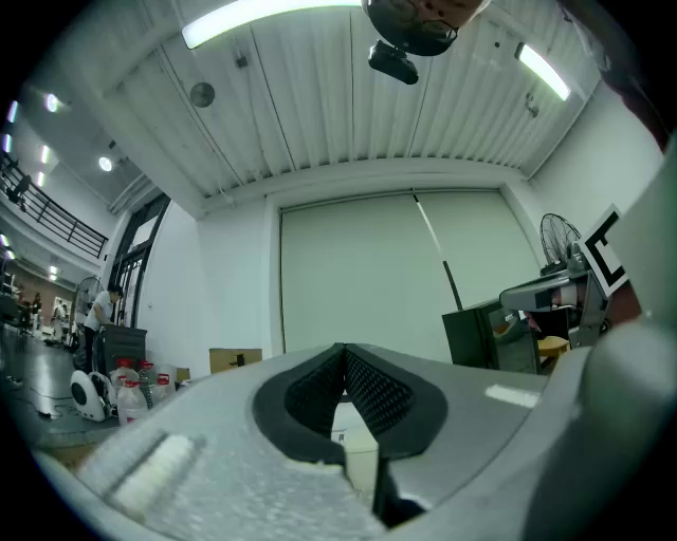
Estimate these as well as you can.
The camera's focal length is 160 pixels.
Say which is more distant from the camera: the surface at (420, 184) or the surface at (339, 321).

The surface at (420, 184), I'd say.

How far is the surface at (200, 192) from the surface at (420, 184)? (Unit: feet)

About 9.8 feet, straight-line.

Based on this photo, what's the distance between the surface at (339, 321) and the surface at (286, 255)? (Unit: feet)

I'd say 2.9 feet.

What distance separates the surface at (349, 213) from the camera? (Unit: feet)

Maybe 6.0 feet.

